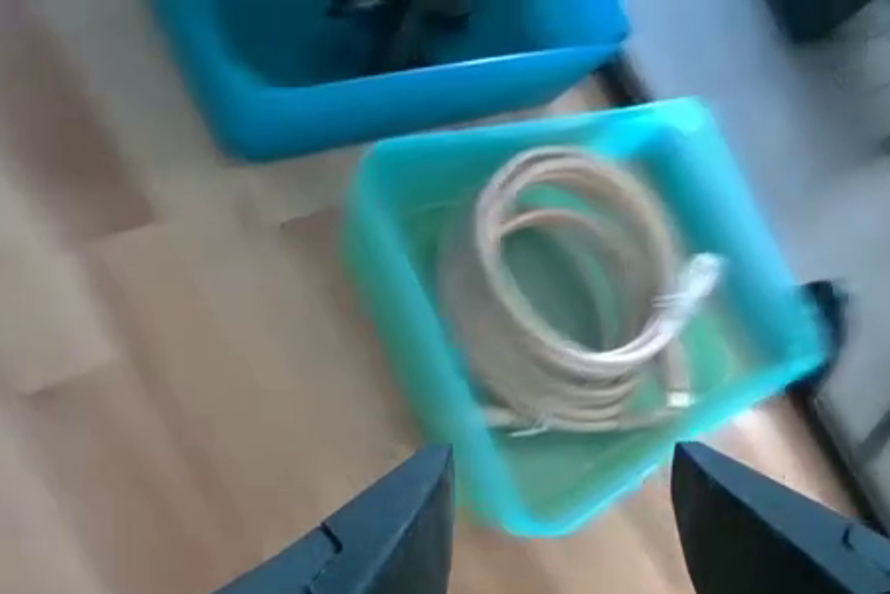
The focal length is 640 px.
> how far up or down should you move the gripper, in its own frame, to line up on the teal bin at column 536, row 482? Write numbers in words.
down thirteen centimetres
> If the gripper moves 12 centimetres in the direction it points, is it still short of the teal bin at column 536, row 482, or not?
yes
